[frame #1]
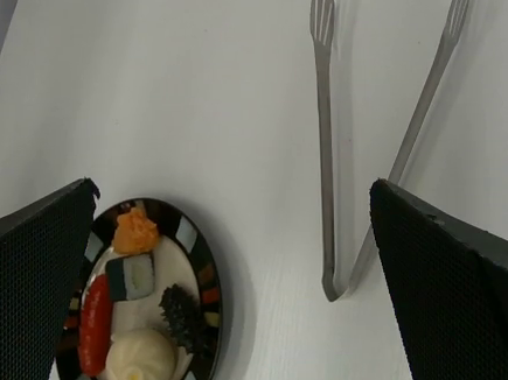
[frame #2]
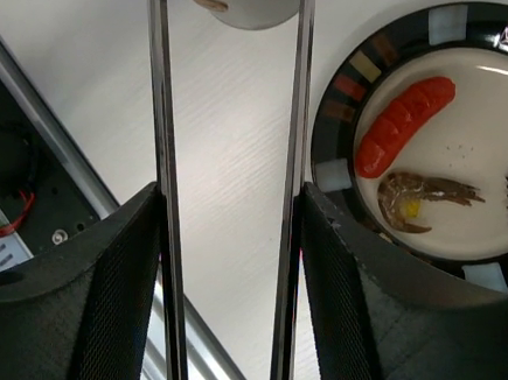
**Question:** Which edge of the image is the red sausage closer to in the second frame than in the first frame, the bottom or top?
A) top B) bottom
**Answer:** A

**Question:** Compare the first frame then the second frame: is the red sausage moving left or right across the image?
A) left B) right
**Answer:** B

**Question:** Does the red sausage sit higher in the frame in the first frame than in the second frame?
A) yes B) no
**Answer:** B

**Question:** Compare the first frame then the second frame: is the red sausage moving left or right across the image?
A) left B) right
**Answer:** B

